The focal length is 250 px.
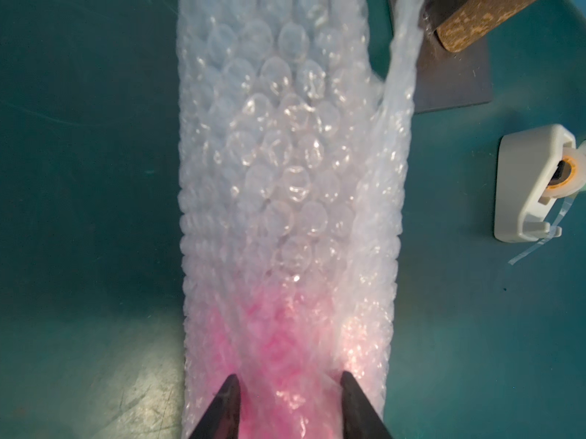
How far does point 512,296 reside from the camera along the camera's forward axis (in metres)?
0.296

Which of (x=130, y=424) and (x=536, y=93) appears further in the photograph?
(x=536, y=93)

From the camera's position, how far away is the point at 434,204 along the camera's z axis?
0.769ft

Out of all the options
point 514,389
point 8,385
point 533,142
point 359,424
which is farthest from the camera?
point 514,389

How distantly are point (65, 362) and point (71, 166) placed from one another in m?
0.091

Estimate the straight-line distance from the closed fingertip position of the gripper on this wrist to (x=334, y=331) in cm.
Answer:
2.1

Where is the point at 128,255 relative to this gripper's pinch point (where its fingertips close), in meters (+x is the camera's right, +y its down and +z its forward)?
(-0.088, -0.034, 0.037)

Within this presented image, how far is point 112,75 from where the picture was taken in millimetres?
128

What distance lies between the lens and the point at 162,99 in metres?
0.138

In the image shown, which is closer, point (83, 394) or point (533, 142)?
point (83, 394)

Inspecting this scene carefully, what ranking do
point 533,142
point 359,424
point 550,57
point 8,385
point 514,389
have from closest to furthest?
point 359,424 → point 8,385 → point 533,142 → point 514,389 → point 550,57

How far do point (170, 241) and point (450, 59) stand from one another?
0.954ft

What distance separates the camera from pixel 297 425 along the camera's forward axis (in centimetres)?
8.3

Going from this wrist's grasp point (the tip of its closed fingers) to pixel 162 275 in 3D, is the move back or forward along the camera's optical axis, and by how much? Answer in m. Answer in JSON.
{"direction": "forward", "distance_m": 0.043}

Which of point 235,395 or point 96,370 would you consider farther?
point 96,370

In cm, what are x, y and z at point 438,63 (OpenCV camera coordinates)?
(13.7, -13.8, 23.5)

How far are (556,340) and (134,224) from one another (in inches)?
21.25

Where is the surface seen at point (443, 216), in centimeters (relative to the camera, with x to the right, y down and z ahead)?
(14.7, -0.3, 24.0)

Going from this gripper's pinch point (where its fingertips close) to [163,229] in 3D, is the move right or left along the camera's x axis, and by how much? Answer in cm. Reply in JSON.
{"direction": "left", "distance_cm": 7.3}

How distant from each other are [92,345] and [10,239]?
6.0cm

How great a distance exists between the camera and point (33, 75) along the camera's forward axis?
115 millimetres

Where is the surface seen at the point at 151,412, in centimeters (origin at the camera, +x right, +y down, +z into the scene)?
(-7.9, 10.1, 13.5)

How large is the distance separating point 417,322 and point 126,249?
0.236m

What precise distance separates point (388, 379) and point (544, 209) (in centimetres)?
23.7

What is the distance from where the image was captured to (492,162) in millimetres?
276

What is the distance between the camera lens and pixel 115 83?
129 mm

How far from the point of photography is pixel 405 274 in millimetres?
219
